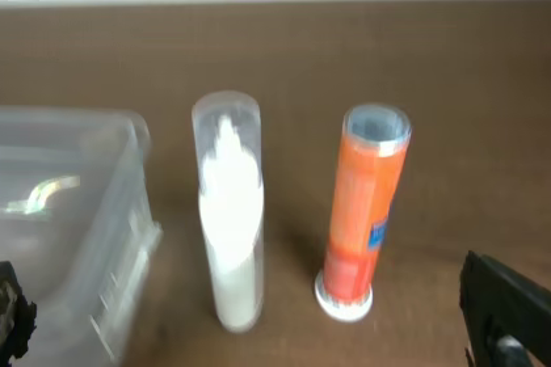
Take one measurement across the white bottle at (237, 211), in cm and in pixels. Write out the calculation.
True size ≈ 2.9 cm
Edge pixels: (201, 214), (262, 209)
Size in the image = √((262 − 201)² + (214 − 209)²) = 61 px
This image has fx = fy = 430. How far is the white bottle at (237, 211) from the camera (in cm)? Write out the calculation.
Distance from the camera = focal length × true size / size in the image = 430 × 2.9 / 61 = 20.4 cm
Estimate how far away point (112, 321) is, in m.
0.251
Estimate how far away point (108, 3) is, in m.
0.649
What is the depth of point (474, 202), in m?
0.314
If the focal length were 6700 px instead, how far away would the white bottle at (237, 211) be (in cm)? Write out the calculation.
Distance from the camera = focal length × true size / size in the image = 6700 × 2.9 / 61 = 318.5 cm
